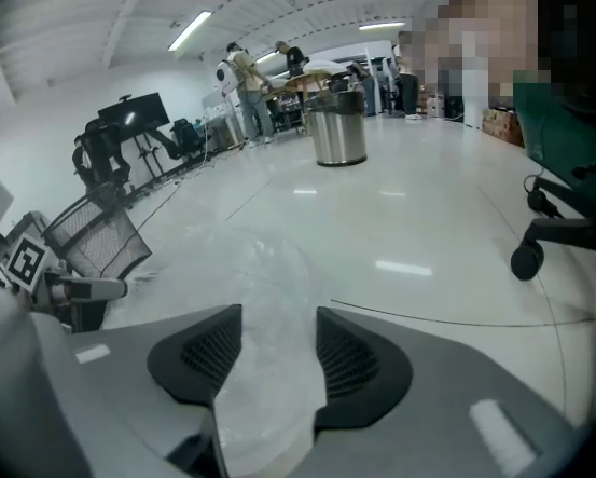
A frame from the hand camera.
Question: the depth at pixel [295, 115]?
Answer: 453.0 cm

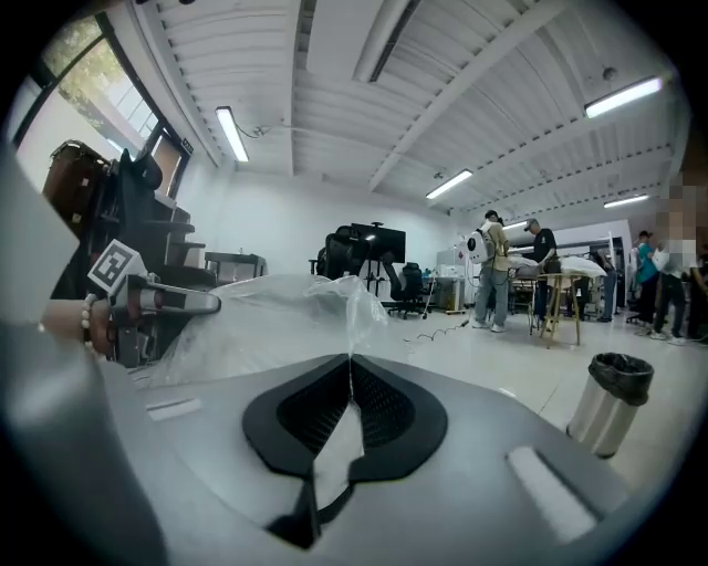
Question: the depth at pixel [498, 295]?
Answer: 174.4 cm

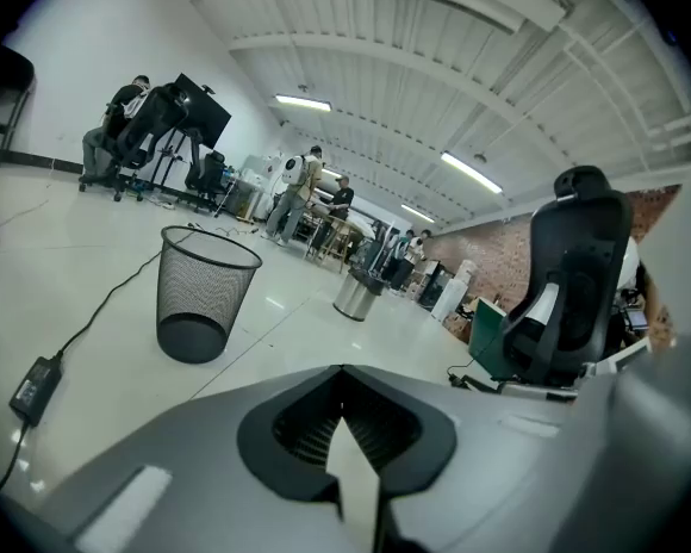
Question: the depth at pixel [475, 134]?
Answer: 196.4 cm

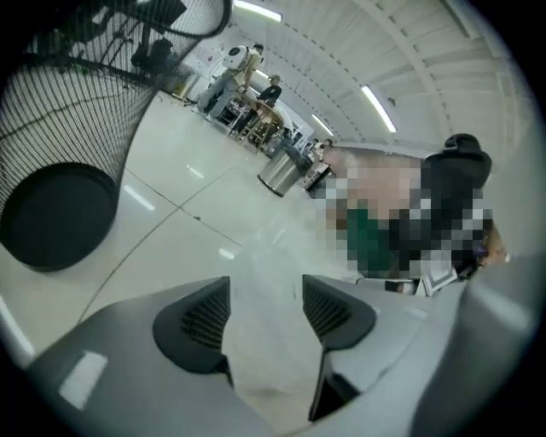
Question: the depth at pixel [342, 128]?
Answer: 395.8 cm

